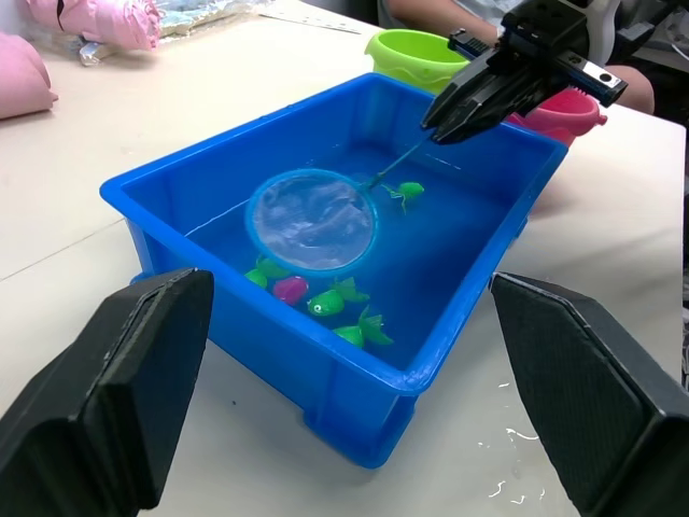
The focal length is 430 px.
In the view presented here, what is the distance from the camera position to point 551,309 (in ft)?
0.246

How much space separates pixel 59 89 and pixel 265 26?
0.385m

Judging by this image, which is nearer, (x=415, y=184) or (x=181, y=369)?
(x=181, y=369)

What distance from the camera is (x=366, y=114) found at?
1.322 feet

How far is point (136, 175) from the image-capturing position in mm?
225

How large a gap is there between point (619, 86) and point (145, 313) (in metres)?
0.248

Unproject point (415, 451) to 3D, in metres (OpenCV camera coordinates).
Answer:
(0.040, 0.101, 0.219)

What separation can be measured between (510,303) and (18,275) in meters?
0.307

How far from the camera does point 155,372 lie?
0.064 m

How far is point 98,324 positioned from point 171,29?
716 millimetres

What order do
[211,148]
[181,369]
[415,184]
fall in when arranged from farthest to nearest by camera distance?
[415,184] > [211,148] > [181,369]

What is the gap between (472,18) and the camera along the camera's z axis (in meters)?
0.863

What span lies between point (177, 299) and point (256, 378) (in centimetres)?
17.4

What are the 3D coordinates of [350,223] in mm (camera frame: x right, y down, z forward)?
(7, -20, 256)

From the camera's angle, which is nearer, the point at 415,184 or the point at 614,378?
the point at 614,378

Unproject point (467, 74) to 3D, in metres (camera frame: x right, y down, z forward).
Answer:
(0.075, -0.105, 0.243)

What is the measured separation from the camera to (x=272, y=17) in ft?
2.578

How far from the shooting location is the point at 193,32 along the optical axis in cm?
67.6

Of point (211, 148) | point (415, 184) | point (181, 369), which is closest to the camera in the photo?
point (181, 369)

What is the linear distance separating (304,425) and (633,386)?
18.8 cm

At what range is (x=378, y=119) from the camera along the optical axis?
1.320 feet

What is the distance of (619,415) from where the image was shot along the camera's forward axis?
58 mm
